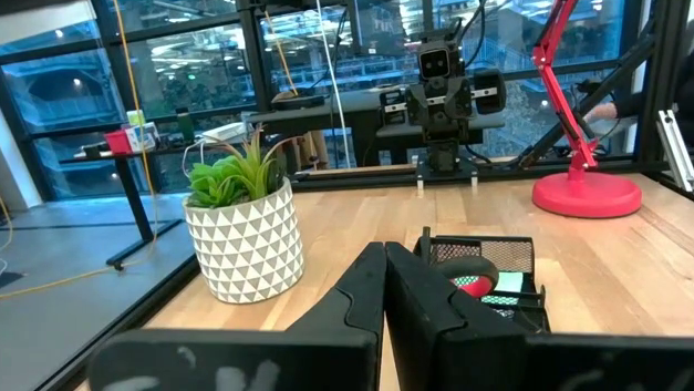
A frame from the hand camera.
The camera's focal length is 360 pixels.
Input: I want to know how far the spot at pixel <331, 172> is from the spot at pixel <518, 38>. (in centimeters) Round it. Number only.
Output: 263
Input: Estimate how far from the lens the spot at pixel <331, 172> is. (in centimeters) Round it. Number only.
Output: 90
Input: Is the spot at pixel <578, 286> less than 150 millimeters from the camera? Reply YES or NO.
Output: NO
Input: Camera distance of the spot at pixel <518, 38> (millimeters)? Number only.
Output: 2799
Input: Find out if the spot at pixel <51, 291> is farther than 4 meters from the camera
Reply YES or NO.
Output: NO
